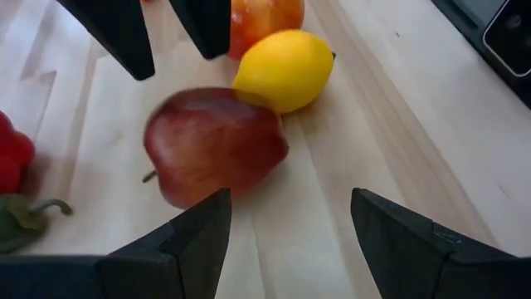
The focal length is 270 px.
tip-to-green pepper at (22, 217) offset:
left by 166 millimetres, then down by 41 millimetres, then forward by 48 millimetres
fingertip plane to the red pepper at (17, 148):
82 millimetres
left-right and up-down from the gripper axis to the apple at (216, 144):
left by 35 millimetres, then up by 15 millimetres
